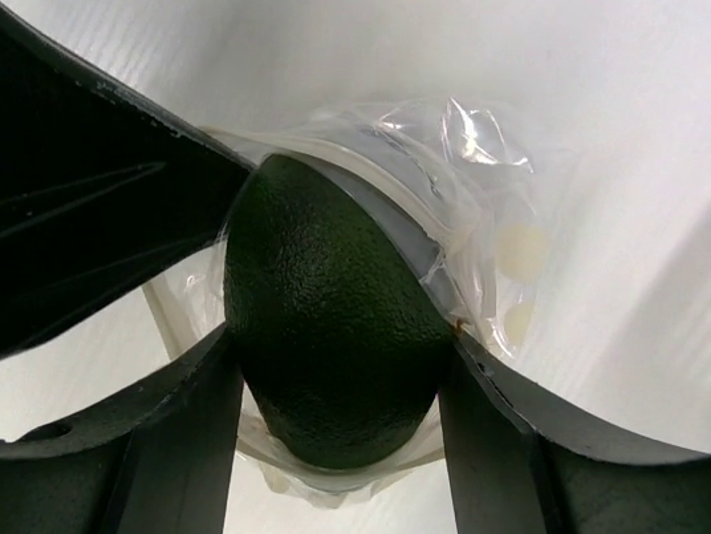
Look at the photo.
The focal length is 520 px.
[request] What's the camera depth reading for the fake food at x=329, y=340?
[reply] 111 mm
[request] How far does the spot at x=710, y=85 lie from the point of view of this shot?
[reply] 192 mm
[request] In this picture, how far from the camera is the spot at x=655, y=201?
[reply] 197 mm
